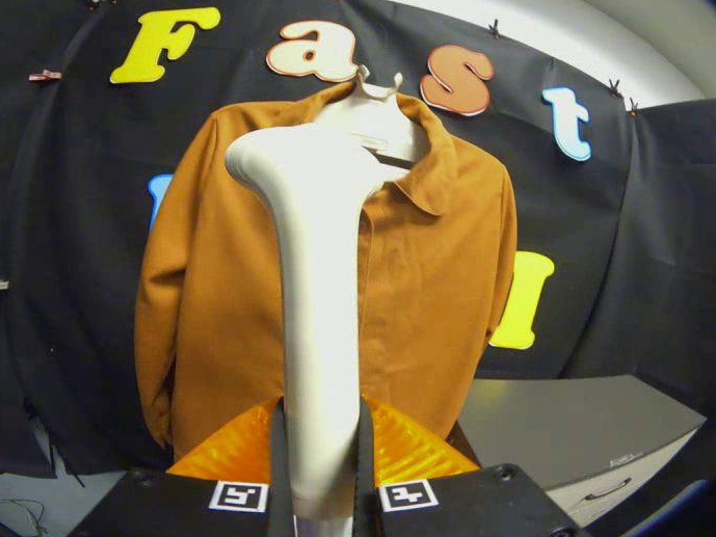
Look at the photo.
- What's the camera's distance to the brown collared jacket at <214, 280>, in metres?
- Roughly 0.338 m.
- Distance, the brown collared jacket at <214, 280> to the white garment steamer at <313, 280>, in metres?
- Roughly 0.256 m.
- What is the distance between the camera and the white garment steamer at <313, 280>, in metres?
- Roughly 0.122 m.
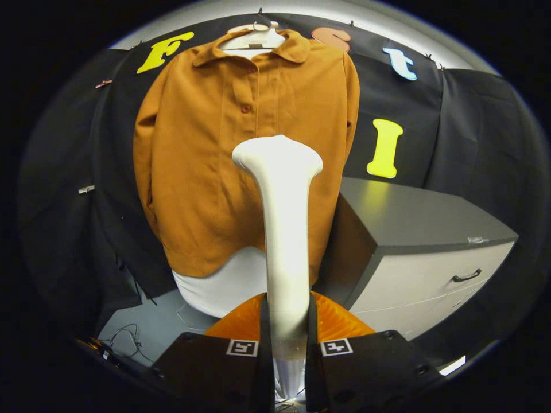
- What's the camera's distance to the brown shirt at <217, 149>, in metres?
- Roughly 0.307 m.
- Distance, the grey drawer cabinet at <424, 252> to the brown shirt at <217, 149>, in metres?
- Roughly 0.366 m.
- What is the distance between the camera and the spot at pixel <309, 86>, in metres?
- Roughly 0.270 m.
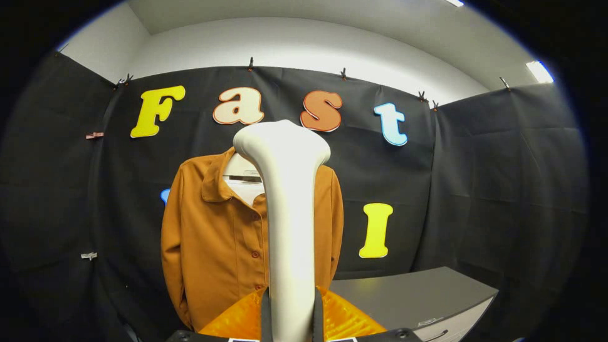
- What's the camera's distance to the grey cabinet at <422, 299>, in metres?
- Roughly 0.386 m.
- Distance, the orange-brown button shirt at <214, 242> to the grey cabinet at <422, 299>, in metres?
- Roughly 0.577 m.
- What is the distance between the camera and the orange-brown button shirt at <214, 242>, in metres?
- Roughly 0.400 m.
